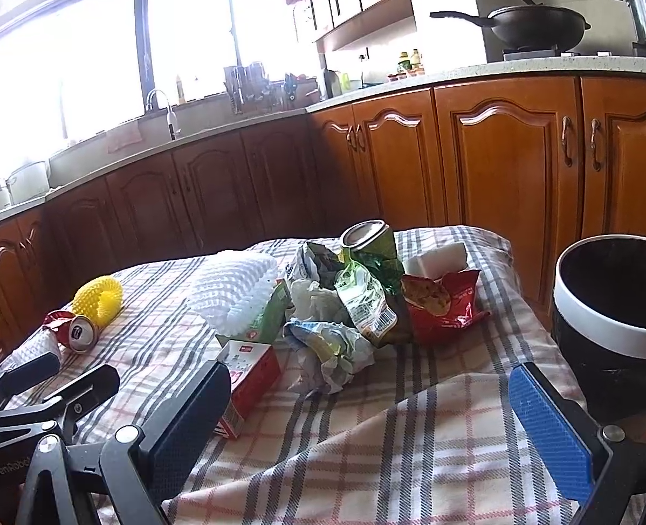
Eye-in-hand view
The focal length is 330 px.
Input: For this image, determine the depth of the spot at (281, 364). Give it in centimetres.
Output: ~29.3 cm
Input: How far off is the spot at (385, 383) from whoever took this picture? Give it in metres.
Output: ~0.241 m
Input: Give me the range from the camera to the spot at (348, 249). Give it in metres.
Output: ~0.325 m
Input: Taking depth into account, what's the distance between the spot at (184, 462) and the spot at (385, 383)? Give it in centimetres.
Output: ~19.2 cm
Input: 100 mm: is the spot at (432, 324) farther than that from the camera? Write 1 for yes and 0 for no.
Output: 1
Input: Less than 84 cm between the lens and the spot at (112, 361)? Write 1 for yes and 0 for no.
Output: 1
